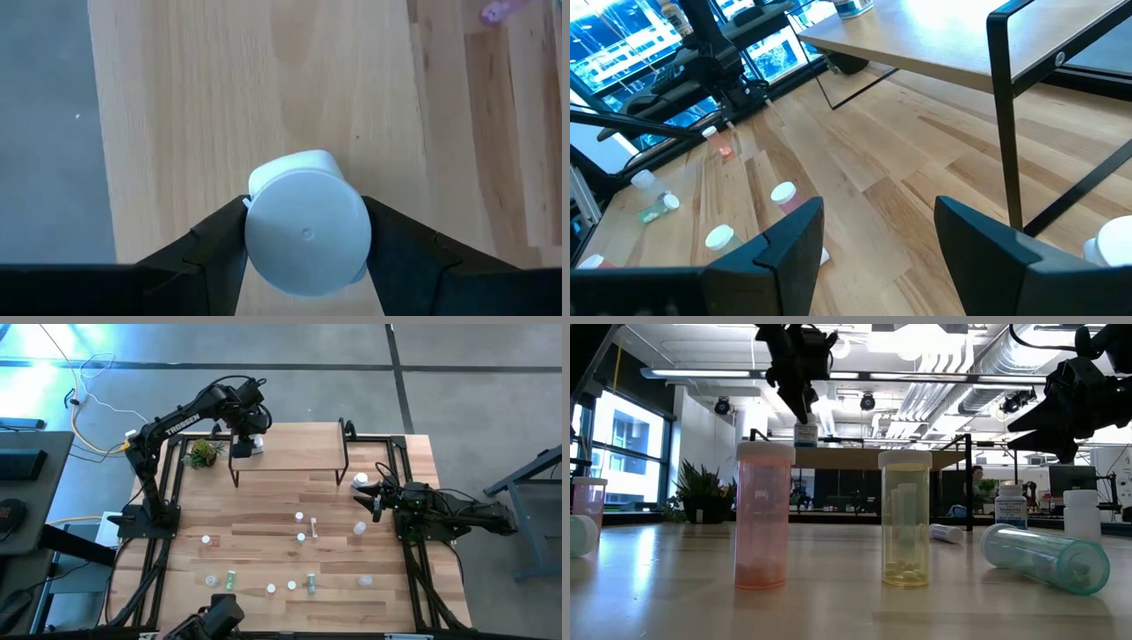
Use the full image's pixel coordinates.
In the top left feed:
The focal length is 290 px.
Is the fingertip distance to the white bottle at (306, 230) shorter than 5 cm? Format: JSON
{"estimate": true}
